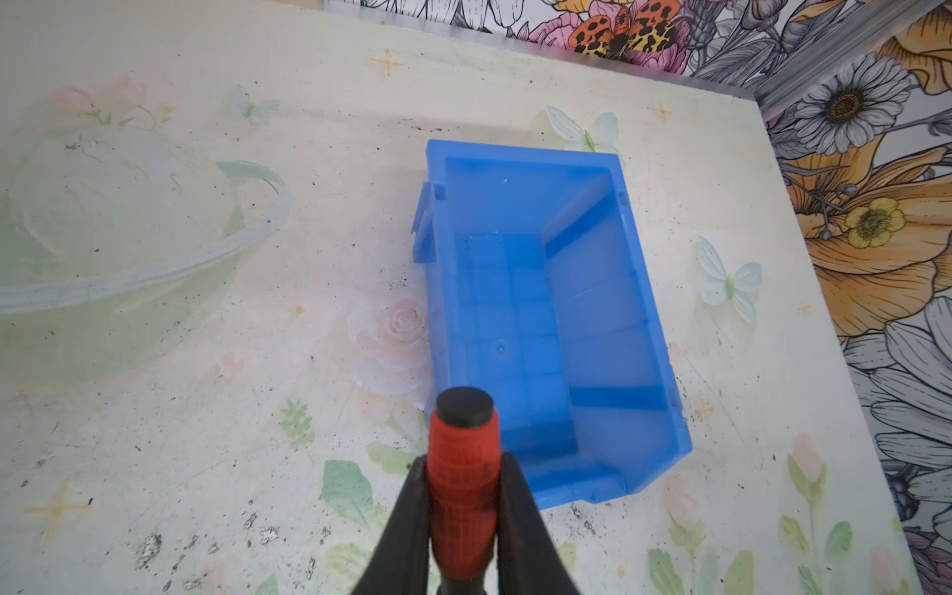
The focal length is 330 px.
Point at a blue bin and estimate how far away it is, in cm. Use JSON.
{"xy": [541, 319], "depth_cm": 33.3}
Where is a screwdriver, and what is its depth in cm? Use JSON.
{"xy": [464, 479], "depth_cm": 7.6}
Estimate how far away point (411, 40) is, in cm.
38.6
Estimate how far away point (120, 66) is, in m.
0.292
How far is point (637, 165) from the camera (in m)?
0.430
